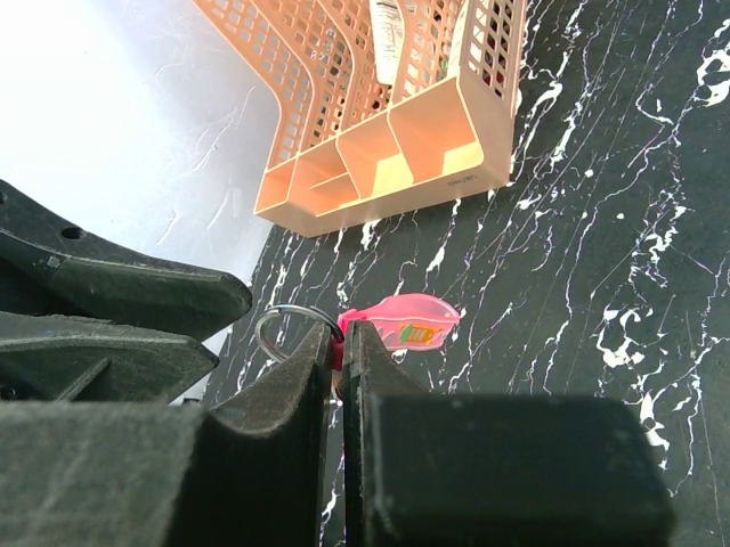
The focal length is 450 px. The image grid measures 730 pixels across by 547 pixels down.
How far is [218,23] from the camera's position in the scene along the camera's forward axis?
0.571 meters

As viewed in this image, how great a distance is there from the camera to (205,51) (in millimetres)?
656

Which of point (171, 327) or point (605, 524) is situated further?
point (171, 327)

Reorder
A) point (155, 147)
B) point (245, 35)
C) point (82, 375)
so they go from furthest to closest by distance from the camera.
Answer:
point (155, 147), point (245, 35), point (82, 375)

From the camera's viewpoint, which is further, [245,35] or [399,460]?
[245,35]

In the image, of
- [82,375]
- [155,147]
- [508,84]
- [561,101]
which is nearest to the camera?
[82,375]

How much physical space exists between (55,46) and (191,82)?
16.5cm

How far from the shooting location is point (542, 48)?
0.431 meters

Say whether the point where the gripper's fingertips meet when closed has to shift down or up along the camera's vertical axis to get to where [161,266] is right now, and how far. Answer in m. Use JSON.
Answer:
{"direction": "up", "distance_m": 0.021}

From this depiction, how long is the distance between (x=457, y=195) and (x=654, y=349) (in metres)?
0.226

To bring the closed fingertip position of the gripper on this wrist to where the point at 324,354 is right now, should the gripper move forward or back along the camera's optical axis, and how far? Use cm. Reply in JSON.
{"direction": "back", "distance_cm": 3.7}

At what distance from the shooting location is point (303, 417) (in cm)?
7.3

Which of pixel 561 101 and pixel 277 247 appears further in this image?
pixel 277 247

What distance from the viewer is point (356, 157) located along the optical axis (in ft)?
1.635

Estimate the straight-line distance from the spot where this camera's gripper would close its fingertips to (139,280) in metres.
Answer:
0.075

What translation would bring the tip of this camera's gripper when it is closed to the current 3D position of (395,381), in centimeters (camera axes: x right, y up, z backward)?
(1.4, -0.4, 5.9)

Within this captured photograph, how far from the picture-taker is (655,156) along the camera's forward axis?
1.045 feet

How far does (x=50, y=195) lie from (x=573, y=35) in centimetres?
65.2

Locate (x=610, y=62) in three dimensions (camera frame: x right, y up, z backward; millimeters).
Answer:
(205, 180, -371)

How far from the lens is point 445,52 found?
49.9 cm

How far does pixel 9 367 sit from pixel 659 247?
353mm

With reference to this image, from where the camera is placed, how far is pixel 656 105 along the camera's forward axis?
330 millimetres

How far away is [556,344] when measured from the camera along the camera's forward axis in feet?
1.077

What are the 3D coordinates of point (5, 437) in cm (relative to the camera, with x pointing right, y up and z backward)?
(-2.6, -1.1, -3.2)

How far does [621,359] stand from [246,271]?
595 mm

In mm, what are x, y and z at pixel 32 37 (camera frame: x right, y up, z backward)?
(-412, 298, -549)

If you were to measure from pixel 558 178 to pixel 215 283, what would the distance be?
316mm
